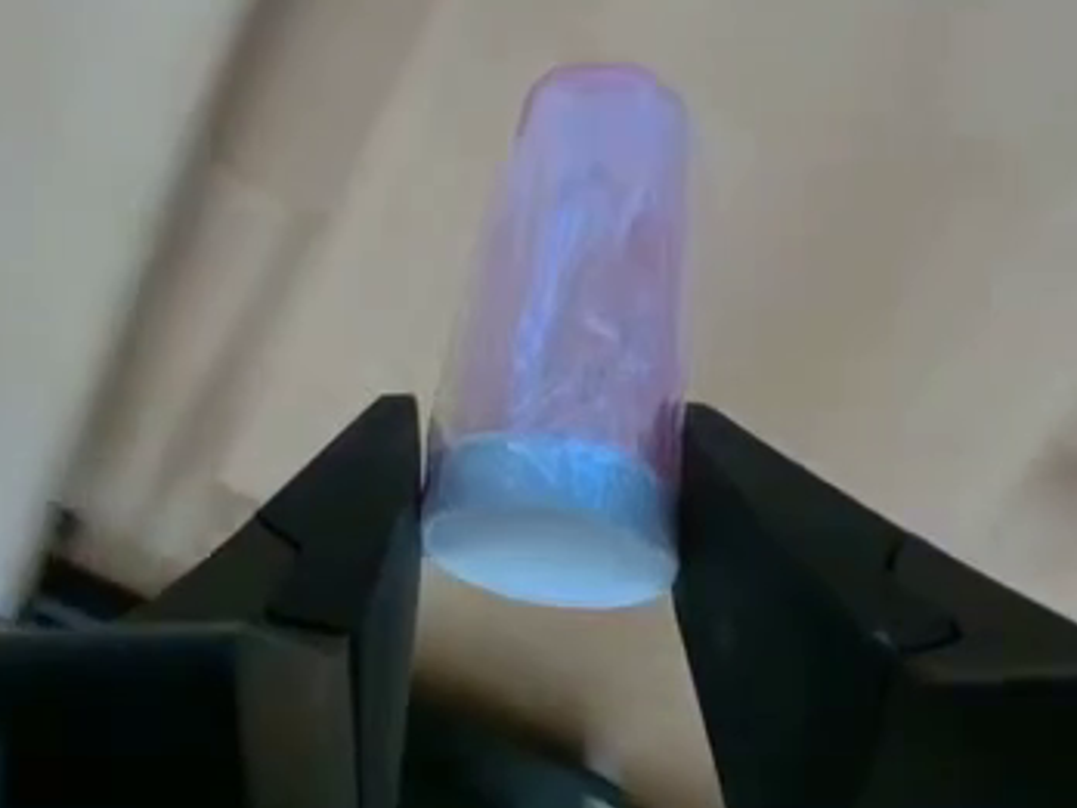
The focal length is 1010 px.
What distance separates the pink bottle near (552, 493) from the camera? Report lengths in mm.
88
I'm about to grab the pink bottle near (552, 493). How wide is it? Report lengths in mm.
23
